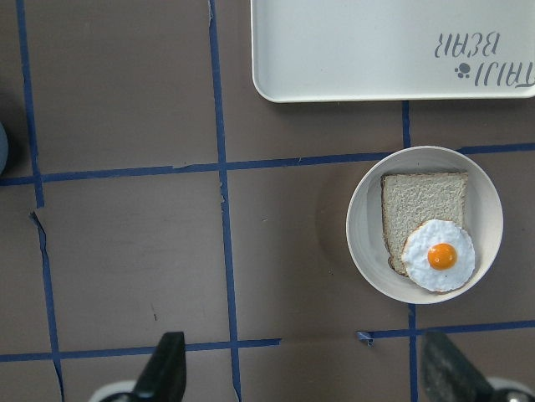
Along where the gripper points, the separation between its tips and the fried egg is 12.6 in.
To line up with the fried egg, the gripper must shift right.
